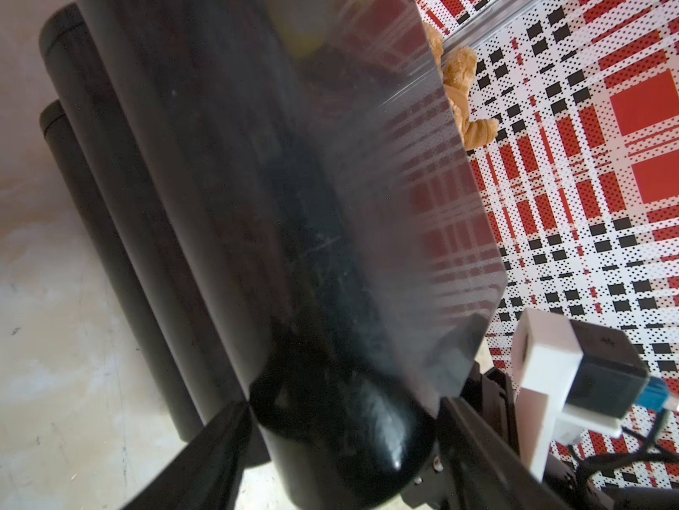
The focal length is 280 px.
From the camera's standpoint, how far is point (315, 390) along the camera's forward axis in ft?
0.27

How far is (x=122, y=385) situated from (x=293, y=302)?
6.86 inches

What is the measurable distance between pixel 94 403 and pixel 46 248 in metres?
0.09

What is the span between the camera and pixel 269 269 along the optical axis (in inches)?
3.16

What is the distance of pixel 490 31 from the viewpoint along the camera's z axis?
562 mm

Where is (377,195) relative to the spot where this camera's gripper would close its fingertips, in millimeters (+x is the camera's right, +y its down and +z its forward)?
(13, -70, 9)

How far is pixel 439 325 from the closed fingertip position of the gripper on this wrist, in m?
0.05

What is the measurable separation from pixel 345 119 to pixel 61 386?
207 millimetres

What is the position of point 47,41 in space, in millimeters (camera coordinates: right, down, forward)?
(-116, -79, 113)

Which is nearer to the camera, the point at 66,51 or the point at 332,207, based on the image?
the point at 332,207

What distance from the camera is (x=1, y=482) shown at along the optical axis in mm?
143

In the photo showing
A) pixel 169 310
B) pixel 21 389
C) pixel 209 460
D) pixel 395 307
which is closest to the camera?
pixel 209 460

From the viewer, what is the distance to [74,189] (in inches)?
6.24

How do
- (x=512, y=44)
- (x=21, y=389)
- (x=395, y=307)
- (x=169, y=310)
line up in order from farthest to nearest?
(x=512, y=44)
(x=21, y=389)
(x=169, y=310)
(x=395, y=307)

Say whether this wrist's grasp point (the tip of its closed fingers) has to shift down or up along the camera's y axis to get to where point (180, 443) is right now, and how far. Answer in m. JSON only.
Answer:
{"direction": "down", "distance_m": 0.071}

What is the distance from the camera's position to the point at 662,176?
1.536 feet

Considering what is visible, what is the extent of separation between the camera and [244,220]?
80 millimetres

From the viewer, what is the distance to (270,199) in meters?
0.08

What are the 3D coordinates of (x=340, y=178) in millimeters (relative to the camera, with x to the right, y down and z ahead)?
(0, -23, 91)

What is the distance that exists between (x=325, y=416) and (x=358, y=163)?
0.08 meters

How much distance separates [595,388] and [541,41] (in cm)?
64.3

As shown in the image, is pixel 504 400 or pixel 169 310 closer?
pixel 169 310

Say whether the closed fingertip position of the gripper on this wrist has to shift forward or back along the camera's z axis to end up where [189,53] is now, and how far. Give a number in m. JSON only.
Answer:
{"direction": "back", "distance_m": 0.018}

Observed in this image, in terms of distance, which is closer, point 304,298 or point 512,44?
point 304,298

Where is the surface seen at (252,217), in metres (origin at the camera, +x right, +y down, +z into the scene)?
(-0.024, -0.010, 0.080)

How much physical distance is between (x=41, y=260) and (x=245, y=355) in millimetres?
168

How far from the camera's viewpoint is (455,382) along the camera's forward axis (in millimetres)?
111
